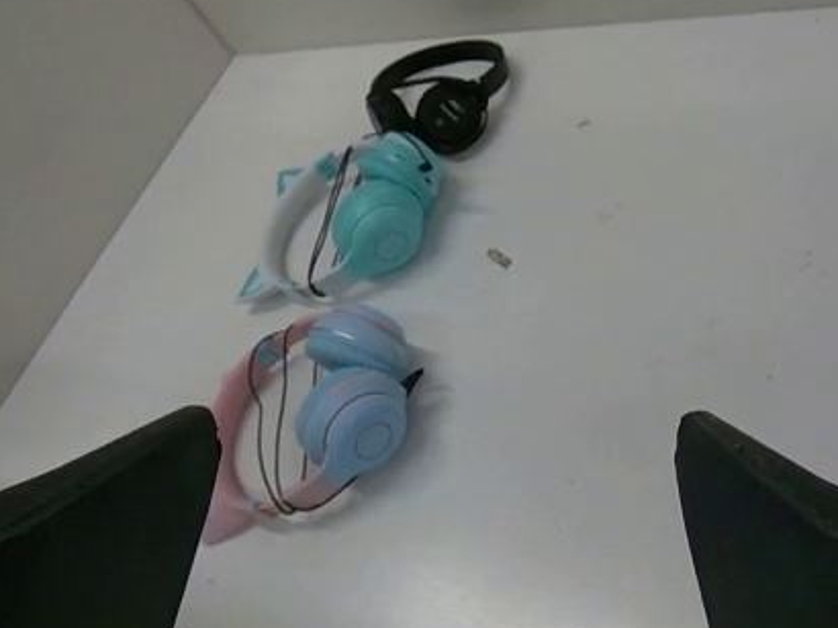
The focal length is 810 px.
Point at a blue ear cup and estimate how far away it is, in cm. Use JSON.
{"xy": [354, 412], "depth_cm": 59.9}
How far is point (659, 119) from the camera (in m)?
0.742
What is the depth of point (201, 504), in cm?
14.1
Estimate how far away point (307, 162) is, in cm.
91.5
